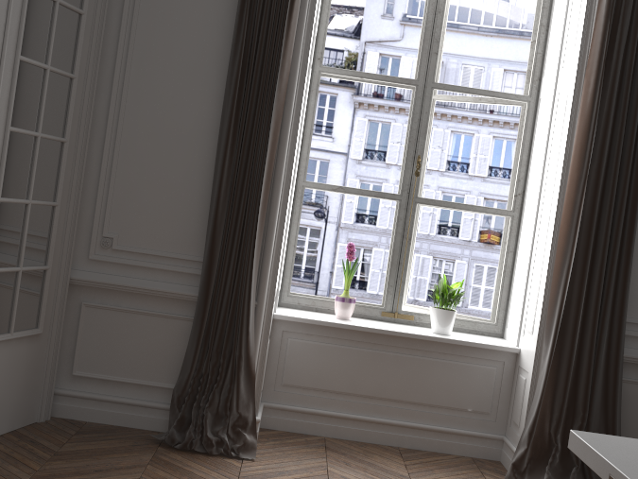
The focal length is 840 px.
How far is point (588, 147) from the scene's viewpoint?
4508 mm

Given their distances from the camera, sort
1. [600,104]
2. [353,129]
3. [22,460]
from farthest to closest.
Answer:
1. [353,129]
2. [600,104]
3. [22,460]

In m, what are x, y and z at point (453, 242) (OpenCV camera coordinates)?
(1.31, 0.03, 8.18)

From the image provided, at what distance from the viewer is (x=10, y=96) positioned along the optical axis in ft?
12.5

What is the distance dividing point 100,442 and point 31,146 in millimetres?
1533

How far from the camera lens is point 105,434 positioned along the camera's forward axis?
444 cm

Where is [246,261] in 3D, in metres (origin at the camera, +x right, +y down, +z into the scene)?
(-0.39, 0.12, 4.50)

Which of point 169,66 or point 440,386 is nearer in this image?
point 169,66

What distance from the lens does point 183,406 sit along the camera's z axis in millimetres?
4476

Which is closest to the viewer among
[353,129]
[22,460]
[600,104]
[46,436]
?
[22,460]

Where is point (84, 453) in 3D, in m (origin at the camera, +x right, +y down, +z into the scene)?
(-1.14, 1.04, 4.07)

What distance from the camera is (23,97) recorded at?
3.93 metres

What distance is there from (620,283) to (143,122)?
9.02ft

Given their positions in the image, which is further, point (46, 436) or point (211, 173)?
point (211, 173)

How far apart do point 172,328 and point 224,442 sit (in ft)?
2.29

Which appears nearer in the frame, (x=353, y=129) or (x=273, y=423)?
(x=273, y=423)

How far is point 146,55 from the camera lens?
4578 mm

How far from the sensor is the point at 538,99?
17.4ft

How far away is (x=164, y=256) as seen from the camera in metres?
4.61

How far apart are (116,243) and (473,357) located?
2191 mm

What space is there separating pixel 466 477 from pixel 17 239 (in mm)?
2674

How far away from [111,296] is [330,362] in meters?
1.34

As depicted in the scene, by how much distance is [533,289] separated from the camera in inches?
191
